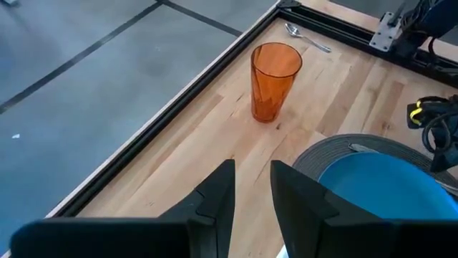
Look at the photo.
gripper line to the orange tumbler seen at <275, 58>, vertical (wrist cam): 3.4 centimetres up
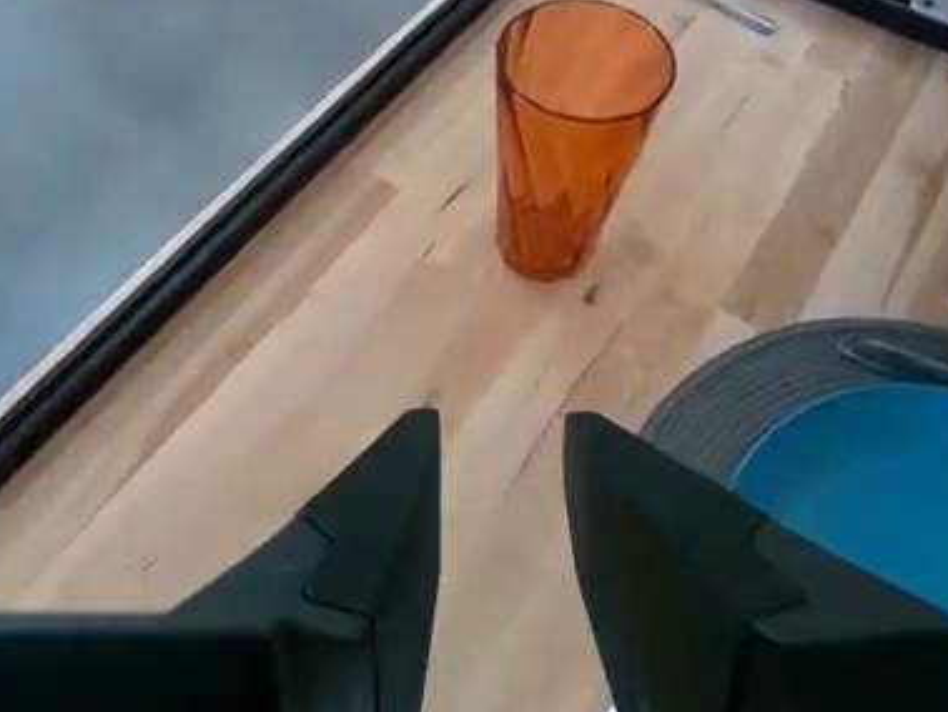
gripper line to the orange tumbler seen at <583, 53>, vertical (wrist cam): 3.6 centimetres up
